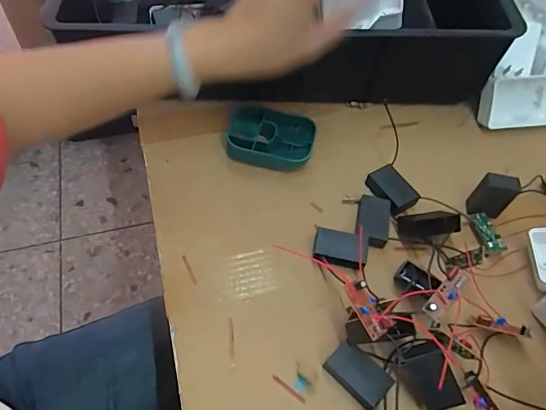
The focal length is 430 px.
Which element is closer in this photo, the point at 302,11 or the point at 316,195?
the point at 302,11

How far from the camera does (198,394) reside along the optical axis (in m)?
0.336

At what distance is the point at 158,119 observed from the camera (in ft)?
1.602

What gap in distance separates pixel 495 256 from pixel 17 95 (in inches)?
17.66

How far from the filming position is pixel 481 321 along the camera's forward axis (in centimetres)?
37.0

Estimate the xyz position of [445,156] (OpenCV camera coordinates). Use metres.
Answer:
(0.196, -0.055, 0.500)

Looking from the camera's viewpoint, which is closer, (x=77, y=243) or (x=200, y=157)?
(x=200, y=157)

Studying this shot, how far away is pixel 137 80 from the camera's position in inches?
13.45

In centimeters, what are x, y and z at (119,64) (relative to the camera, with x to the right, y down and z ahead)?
(-12.1, -11.1, 32.8)

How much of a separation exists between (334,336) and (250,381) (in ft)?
0.261

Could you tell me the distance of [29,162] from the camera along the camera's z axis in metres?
1.362

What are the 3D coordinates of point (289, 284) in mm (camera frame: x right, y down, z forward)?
(14, 73, 393)

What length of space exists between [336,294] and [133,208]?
3.370 ft

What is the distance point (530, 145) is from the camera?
1.672 feet

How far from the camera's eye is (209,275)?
39.2 centimetres

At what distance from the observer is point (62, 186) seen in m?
1.312

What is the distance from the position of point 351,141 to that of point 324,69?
87mm

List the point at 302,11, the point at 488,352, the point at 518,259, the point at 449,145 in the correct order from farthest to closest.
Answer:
the point at 449,145 → the point at 518,259 → the point at 488,352 → the point at 302,11

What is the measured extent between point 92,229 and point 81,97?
98.0 centimetres

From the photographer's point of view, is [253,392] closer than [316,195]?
Yes

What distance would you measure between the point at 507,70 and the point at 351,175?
0.224 m

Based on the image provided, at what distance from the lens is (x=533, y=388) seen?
0.365 meters

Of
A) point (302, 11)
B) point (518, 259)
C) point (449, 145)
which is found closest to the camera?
point (302, 11)
